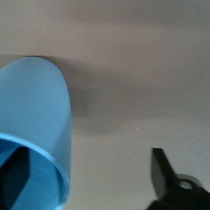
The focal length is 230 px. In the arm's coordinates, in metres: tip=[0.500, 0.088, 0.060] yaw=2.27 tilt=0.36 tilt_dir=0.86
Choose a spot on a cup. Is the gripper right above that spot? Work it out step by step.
Cup: at (29, 100)
Spot straight below the gripper: (91, 107)
Error right in the image ≈ -0.033 m
Error up in the image ≈ 0.057 m
Image right, in the arm's axes = (cos(yaw), sin(yaw)) = (cos(2.27), sin(2.27)) = (-0.644, 0.765)
Image up, in the arm's axes = (-sin(yaw), cos(yaw)) = (-0.765, -0.644)
Move = error right * image right + error up * image up = -0.033 * (-0.644, 0.765) + 0.057 * (-0.765, -0.644) = (-0.022, -0.062) m
New position = tip + move = (0.500, 0.088) + (-0.022, -0.062) = (0.478, 0.026) m
Length of the move = sqrt((-0.022)^2 + (-0.062)^2) = 0.066 m
Lined up (within 0.02 m)? 0.066 >= 0.02, so no
